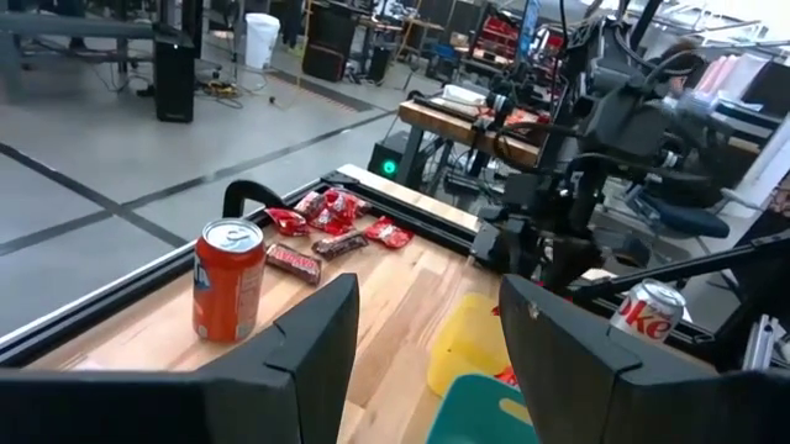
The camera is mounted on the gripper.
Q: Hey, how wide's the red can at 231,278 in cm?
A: Approx. 6.1 centimeters
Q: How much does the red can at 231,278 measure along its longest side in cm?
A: Approx. 13.0 centimeters
